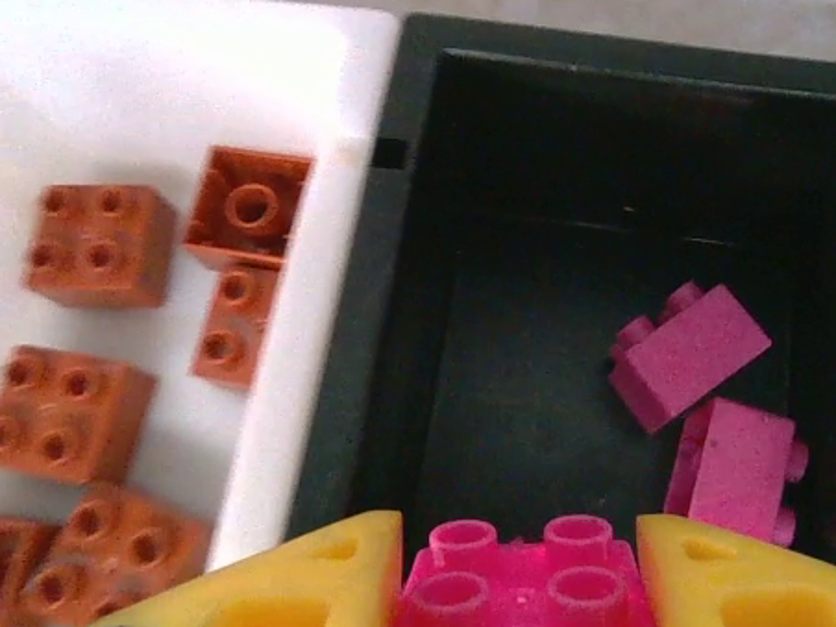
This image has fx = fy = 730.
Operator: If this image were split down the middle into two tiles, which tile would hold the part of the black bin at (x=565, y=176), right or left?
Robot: right
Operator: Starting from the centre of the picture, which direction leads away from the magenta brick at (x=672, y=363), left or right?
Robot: left
